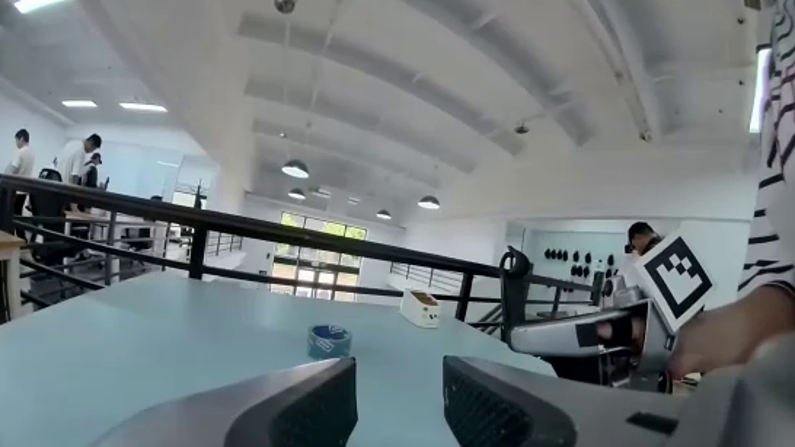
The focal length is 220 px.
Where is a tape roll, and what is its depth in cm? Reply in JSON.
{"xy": [328, 341], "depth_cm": 38.5}
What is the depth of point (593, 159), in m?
3.189
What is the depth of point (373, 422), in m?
0.260
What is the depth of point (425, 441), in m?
0.236
